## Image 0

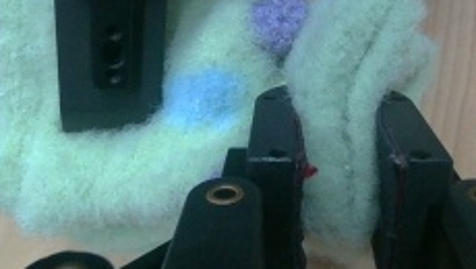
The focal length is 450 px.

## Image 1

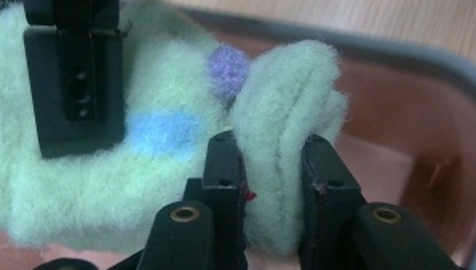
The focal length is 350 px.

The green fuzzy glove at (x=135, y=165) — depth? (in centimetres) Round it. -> 9 centimetres.
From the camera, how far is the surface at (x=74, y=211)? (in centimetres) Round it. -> 9 centimetres.
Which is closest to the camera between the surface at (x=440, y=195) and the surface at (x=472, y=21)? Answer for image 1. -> The surface at (x=440, y=195).
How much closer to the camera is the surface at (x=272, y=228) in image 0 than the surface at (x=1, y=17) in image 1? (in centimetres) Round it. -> 2 centimetres.
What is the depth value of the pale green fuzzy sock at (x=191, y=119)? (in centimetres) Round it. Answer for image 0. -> 10 centimetres.
